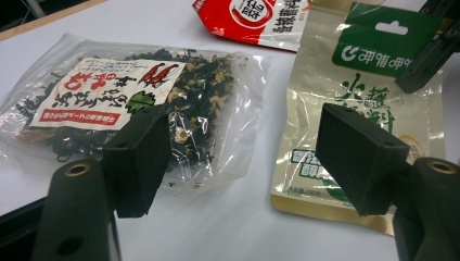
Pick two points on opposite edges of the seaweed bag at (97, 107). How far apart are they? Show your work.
Physical size ≈ 24.9 cm
Edge pixels: (5, 98), (256, 125)
Size in pixels = √((256 − 5)² + (125 − 98)²) = 252 px
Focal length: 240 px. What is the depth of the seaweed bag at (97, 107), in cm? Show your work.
Distance from the camera = focal length × physical size ÷ size in pixels = 240 × 24.9 ÷ 252 = 23.7 cm
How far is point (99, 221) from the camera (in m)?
0.054
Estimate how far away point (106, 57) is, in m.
0.266
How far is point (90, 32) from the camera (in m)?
0.330
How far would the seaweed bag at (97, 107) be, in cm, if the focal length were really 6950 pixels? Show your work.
Distance from the camera = focal length × physical size ÷ size in pixels = 6950 × 24.9 ÷ 252 = 686.7 cm
